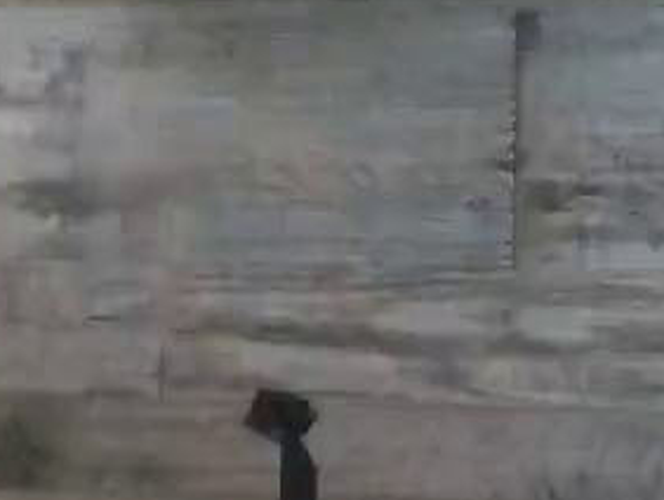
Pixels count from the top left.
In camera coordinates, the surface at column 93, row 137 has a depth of 75.6cm.
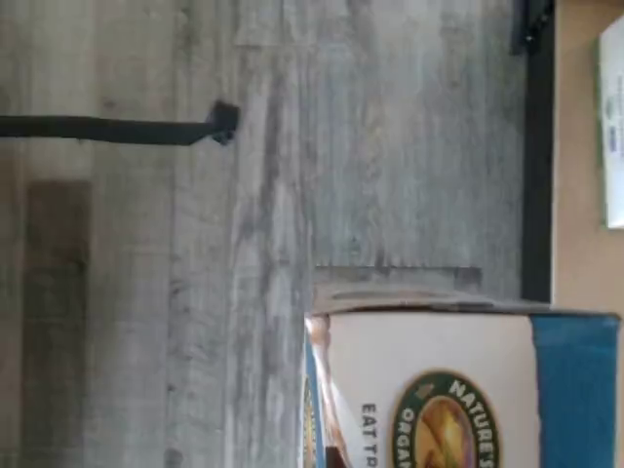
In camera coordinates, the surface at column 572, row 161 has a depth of 38.6cm.
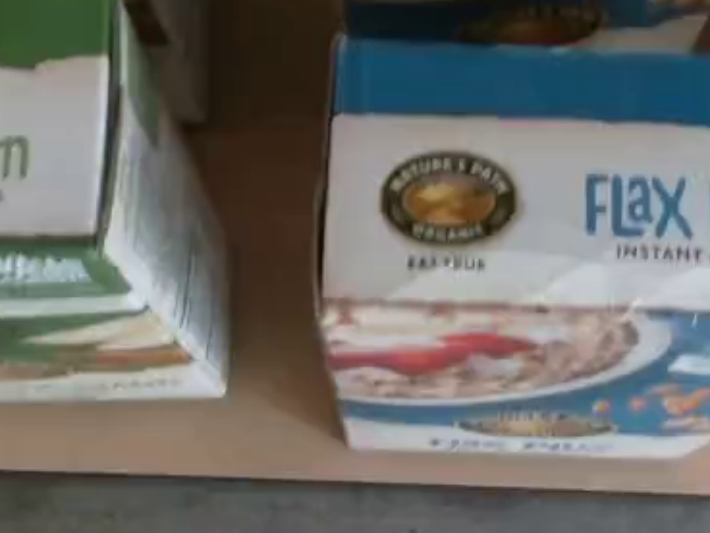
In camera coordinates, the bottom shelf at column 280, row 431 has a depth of 44.4cm.
